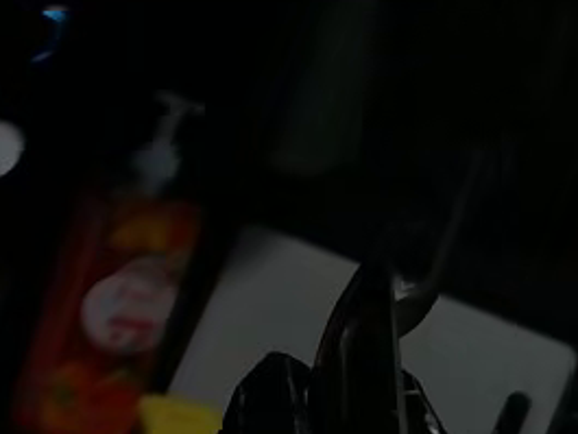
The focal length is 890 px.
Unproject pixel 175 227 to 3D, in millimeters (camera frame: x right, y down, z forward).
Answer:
(-81, 8, 626)

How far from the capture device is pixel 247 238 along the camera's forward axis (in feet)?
2.67

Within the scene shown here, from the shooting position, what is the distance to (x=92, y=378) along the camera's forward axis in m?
0.62

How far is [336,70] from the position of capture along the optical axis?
809 mm

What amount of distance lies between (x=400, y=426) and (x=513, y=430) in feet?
2.27

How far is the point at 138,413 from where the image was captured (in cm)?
66.2

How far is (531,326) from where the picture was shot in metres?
0.79

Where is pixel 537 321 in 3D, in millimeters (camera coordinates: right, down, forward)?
(215, 92, 788)

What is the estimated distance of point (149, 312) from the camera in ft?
2.07

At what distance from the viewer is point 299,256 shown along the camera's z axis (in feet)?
2.63

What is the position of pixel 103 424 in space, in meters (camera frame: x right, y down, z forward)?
(-0.136, 0.151, 0.636)

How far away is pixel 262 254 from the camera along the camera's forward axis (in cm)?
80.8

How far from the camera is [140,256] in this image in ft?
2.01
